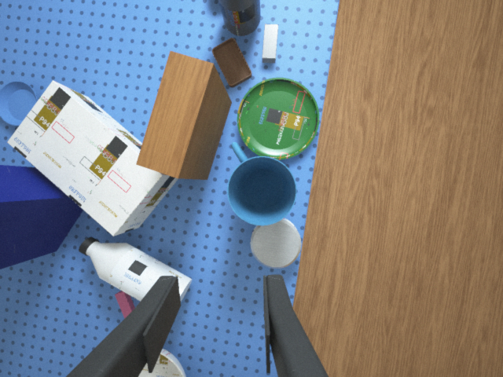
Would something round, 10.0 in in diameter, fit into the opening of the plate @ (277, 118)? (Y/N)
N.
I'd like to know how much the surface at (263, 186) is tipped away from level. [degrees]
0
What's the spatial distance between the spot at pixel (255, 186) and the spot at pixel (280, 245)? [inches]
4.4
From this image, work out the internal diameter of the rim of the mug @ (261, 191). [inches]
3.5
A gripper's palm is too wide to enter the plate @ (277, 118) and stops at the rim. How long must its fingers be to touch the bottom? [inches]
0.4
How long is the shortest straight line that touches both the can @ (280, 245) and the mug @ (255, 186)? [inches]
0.4
